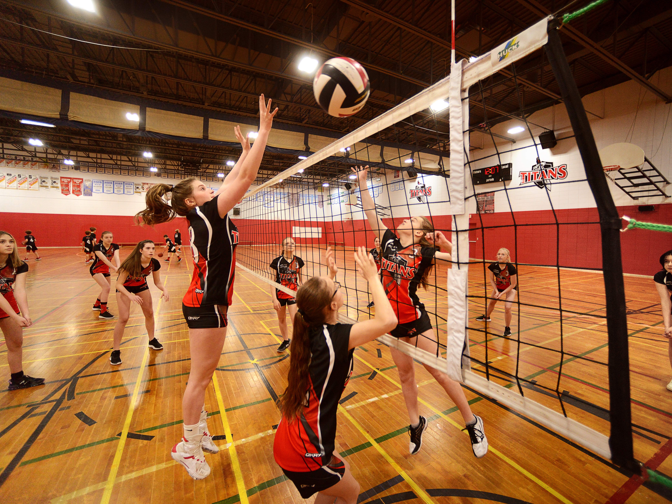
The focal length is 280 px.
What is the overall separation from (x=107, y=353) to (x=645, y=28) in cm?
1459

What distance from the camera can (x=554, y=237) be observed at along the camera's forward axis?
1279 cm

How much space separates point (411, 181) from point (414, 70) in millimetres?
4327

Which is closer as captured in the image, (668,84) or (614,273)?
(614,273)

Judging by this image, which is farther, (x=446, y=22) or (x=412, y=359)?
(x=446, y=22)

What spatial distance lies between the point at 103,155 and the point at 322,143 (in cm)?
1956

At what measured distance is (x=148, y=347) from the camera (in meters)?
4.88

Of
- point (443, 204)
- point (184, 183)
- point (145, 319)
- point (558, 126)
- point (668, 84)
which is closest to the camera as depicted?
point (184, 183)

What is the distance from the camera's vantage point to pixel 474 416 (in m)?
2.45

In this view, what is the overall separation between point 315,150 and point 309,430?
11.8 meters

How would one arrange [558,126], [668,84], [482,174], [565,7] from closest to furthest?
[565,7] < [668,84] < [558,126] < [482,174]

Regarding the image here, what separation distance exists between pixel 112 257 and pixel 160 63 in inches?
321

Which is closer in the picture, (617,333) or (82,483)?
(617,333)

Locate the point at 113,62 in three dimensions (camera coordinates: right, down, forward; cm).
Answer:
(-772, -657, 1002)

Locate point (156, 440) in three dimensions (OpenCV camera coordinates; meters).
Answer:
(-1.73, 1.82, 2.77)

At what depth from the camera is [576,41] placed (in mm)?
7839

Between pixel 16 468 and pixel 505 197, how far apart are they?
1755 cm

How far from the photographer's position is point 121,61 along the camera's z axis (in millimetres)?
10344

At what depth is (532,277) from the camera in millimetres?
11237

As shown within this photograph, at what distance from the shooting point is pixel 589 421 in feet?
9.42

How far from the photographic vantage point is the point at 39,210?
2029 cm

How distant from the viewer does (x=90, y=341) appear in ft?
16.9

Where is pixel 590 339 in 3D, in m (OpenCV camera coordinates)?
(4.59, 1.58, 4.96)
